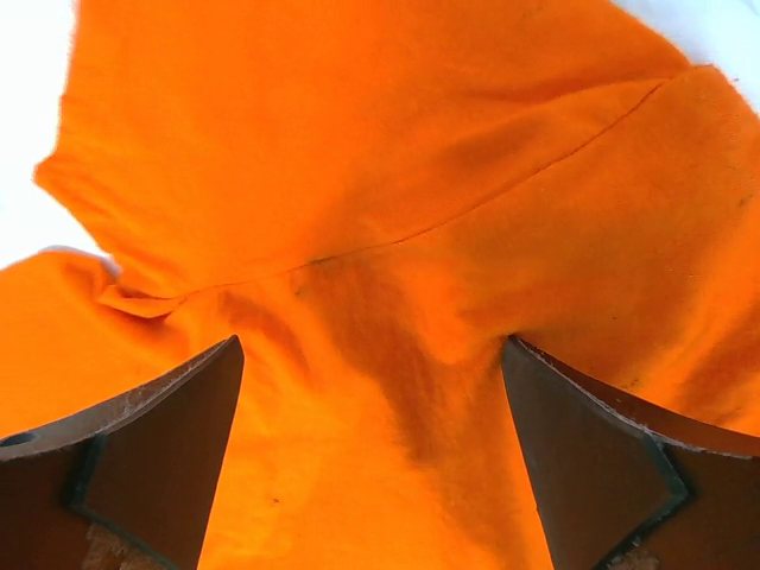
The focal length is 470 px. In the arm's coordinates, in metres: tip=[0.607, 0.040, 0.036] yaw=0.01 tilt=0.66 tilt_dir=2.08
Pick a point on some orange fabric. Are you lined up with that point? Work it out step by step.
Orange fabric: pixel (373, 189)
Spot straight below the gripper: (386, 334)
Offset right in the image ≈ -0.003 m
Offset up in the image ≈ 0.050 m
Image right, in the arm's axes = (cos(yaw), sin(yaw)) = (cos(0.01), sin(0.01)) = (1.000, 0.010)
Image up, in the arm's axes = (-sin(yaw), cos(yaw)) = (-0.010, 1.000)
Move = offset right × image right + offset up × image up = -0.003 × (1.000, 0.010) + 0.050 × (-0.010, 1.000) = (-0.004, 0.050) m
Goal = tip + move = (0.607, 0.040) + (-0.004, 0.050) = (0.603, 0.090) m
Length of the move = √((-0.004)² + 0.050²) = 0.050 m
Lined up (within 0.02 m)? 0.050 ≥ 0.02, so no
